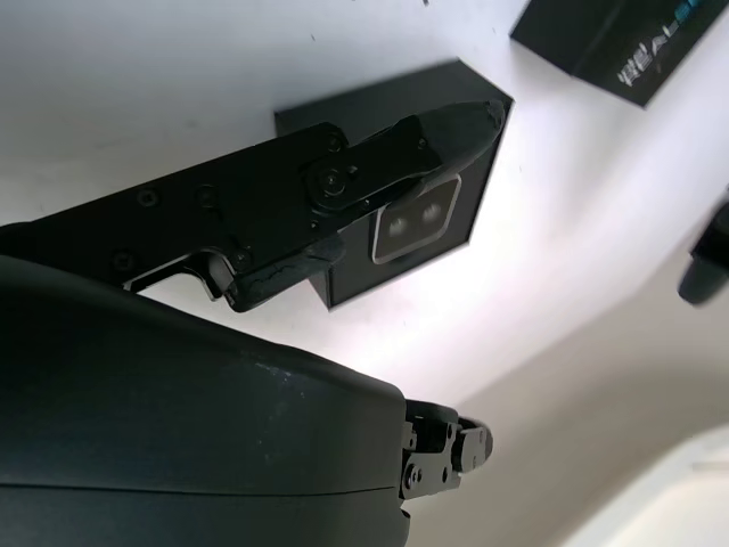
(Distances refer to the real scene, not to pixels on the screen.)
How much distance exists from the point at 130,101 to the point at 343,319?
0.194 m

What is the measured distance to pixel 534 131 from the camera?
27.3 centimetres

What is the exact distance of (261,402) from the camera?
0.217ft

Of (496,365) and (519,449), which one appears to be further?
(519,449)

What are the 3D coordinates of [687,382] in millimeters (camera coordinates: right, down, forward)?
(599, 206, 847)

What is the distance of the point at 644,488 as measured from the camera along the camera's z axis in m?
0.691

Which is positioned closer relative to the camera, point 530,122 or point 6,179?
point 6,179

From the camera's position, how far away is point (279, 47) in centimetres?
15.0

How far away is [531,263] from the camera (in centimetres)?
42.8

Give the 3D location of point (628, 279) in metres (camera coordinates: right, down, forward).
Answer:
(0.426, 0.009, 0.745)

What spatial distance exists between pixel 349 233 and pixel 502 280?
28.0 cm

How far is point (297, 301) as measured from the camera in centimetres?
25.6

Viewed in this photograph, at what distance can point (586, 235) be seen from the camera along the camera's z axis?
18.21 inches

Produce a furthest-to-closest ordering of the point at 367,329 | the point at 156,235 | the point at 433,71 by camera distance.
the point at 367,329
the point at 433,71
the point at 156,235

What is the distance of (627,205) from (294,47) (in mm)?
435

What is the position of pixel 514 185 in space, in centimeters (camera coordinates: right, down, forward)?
(9.5, -6.0, 30.2)

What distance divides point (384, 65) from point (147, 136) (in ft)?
0.306

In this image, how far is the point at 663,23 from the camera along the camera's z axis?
206 millimetres

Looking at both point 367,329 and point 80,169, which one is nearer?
point 80,169

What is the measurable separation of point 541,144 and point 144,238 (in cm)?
27.0

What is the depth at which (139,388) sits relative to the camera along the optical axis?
0.054 metres

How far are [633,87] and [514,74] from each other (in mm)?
64

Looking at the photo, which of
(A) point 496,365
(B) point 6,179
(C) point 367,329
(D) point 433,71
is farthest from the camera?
(A) point 496,365
